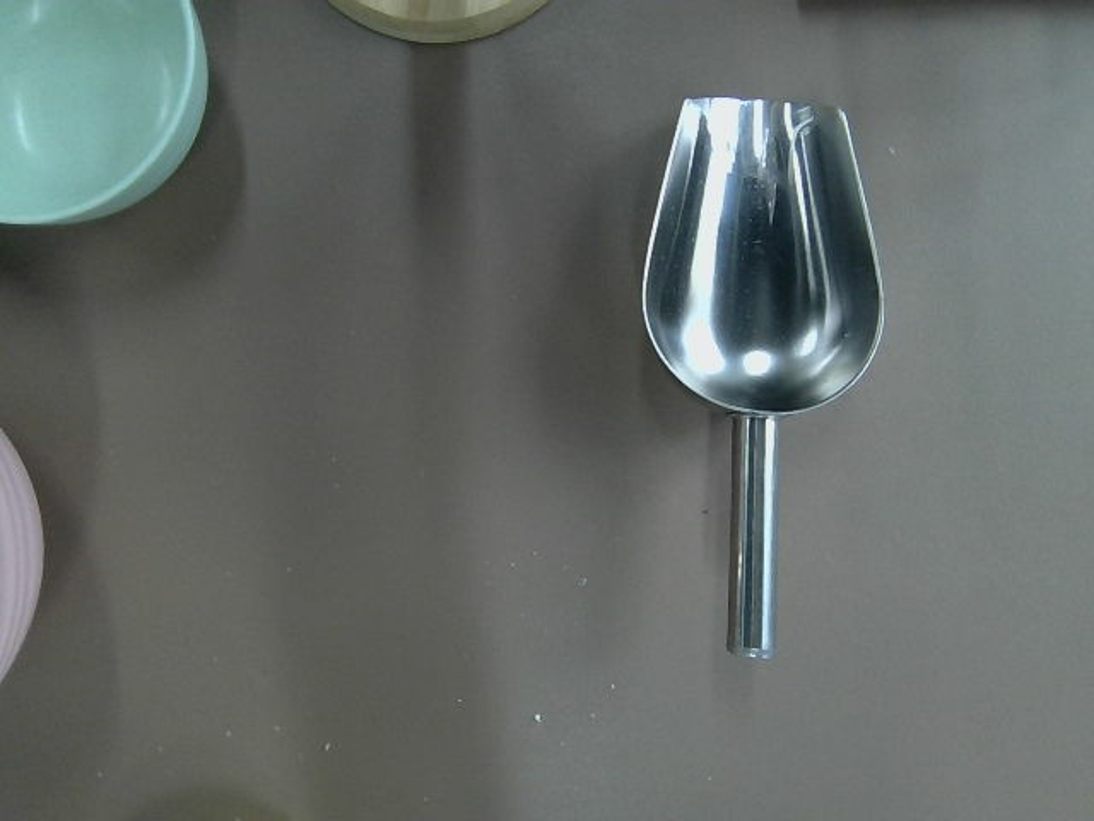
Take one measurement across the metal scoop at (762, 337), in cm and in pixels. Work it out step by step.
Physical span ≈ 23.4 cm
Edges: (762, 100), (762, 655)
Apparent span = 655 - 100 = 555 px
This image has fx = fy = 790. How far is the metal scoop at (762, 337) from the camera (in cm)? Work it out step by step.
Distance from the camera = focal length · physical span / apparent span = 790 · 23.4 / 555 = 33.3 cm
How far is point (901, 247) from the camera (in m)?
0.358
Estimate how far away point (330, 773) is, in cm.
36.2
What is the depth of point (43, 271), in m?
0.360
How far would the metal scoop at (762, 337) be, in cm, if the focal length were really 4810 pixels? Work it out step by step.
Distance from the camera = focal length · physical span / apparent span = 4810 · 23.4 / 555 = 202.8 cm
